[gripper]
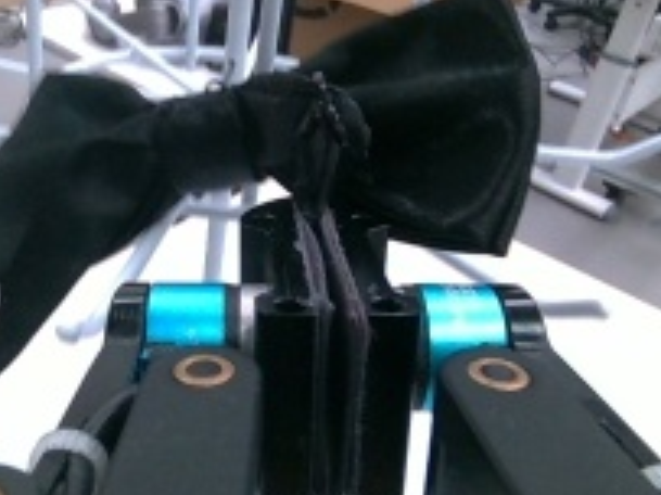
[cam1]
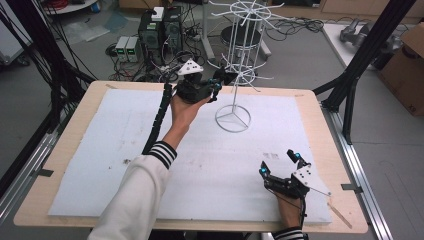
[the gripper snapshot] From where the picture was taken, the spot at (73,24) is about 95.6 in away.
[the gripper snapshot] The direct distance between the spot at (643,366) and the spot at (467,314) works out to 17.1 in.
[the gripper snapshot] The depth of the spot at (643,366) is 18.8 in.
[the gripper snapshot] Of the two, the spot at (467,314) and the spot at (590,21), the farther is the spot at (590,21).
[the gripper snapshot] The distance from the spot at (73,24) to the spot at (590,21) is 95.1 in.
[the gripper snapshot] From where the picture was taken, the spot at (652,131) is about 97.1 in away.
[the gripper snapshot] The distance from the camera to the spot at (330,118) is 3.9 in.
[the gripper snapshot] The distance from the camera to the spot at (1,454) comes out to 12.3 in.
